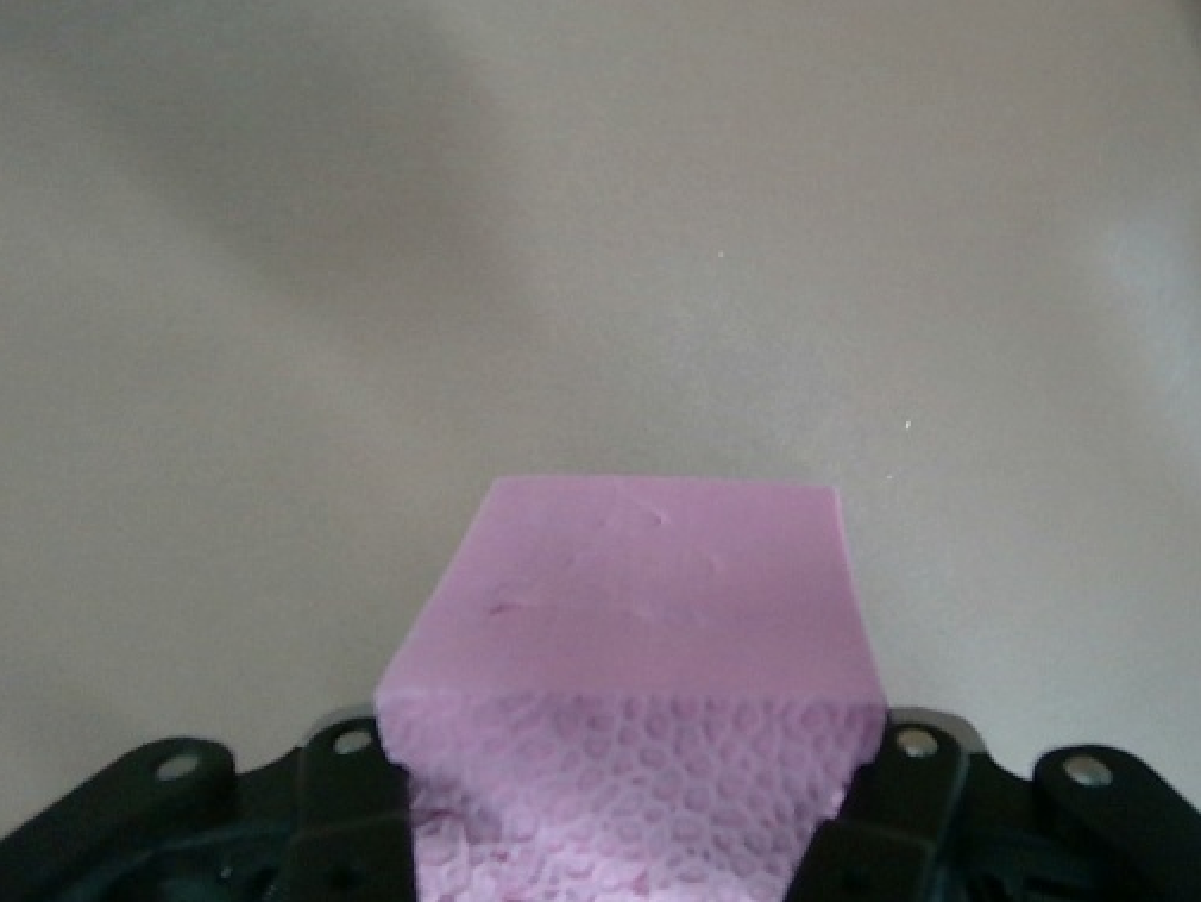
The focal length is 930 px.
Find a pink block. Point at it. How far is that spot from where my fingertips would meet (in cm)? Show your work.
Where the fingertips would meet: pixel (658, 692), depth ~ 16.4 cm
Pink block: pixel (631, 703), depth ~ 10.5 cm
Ahead = object depth - fingertip depth = 10.5 - 16.4 = -5.9 cm
Right of the fingertips ~ 0.1 cm
Down from the fingertips ~ -2.1 cm
Distance = sqrt(ahead**2 + right**2 + down**2) = sqrt((-5.9)**2 + 0.1**2 + (-2.1)**2) = 6.3 cm
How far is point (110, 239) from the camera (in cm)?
27.2
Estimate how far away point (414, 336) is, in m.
0.302
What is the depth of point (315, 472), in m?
0.305
